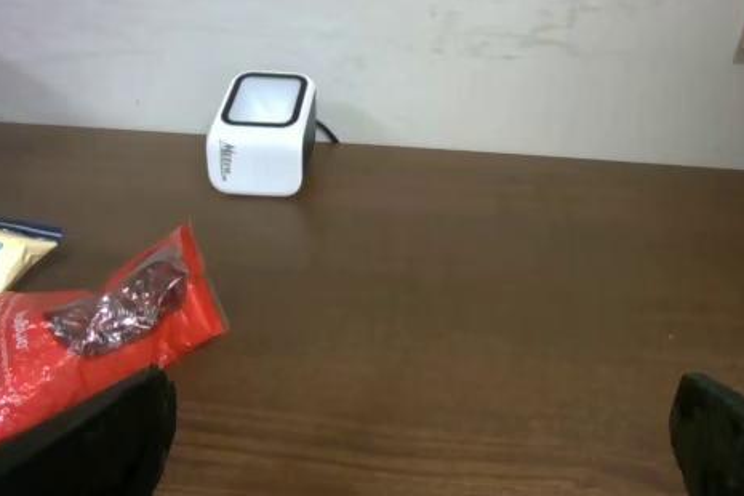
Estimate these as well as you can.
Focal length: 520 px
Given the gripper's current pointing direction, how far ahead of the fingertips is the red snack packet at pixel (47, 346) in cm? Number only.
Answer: 14.4
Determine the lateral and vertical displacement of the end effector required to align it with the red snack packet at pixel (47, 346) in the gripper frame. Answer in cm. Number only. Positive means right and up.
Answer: -19.9, -11.0
